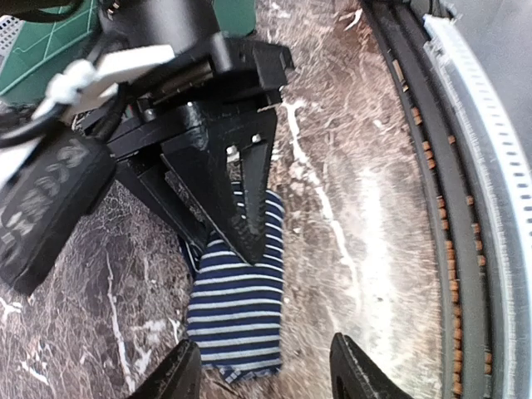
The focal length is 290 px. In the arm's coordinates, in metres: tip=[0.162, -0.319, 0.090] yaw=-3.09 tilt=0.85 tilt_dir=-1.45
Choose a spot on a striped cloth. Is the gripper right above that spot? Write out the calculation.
Striped cloth: pixel (233, 316)
Going straight down, the gripper lands at: (272, 343)
Error right in the picture ≈ -0.018 m
Error up in the picture ≈ 0.014 m
Picture right, in the arm's axes = (cos(yaw), sin(yaw)) = (cos(-3.09), sin(-3.09)) = (-0.999, -0.052)
Picture up, in the arm's axes = (-sin(yaw), cos(yaw)) = (0.052, -0.999)
Move = error right × picture right + error up × picture up = -0.018 × (-0.999, -0.052) + 0.014 × (0.052, -0.999) = (0.019, -0.013) m
Target = tip + move = (0.162, -0.319) + (0.019, -0.013) = (0.181, -0.332) m
Distance to move = √(0.019² + (-0.013)²) = 0.023 m
Lined up (within 0.02 m)? 0.023 ≥ 0.02, so no
